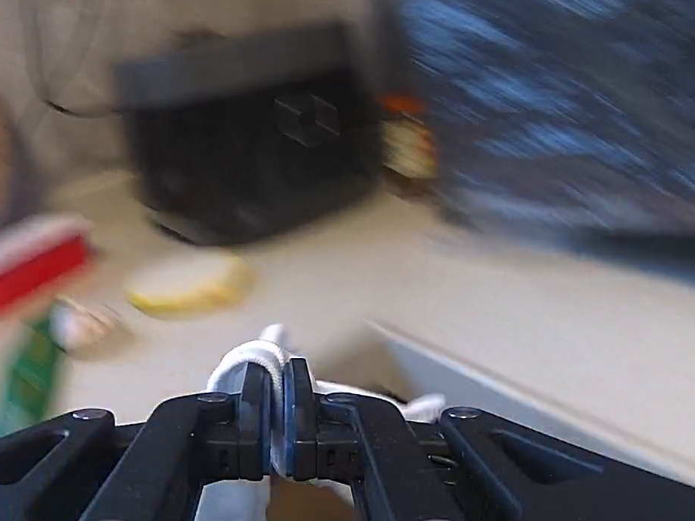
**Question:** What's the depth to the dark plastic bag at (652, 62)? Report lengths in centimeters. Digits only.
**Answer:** 27.2

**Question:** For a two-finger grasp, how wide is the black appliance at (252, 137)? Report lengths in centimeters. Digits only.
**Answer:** 19.7

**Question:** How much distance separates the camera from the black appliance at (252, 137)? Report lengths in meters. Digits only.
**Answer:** 0.536

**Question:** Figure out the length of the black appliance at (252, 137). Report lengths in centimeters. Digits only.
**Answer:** 27.6

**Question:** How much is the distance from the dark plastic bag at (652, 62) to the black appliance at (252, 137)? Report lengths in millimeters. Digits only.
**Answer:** 363

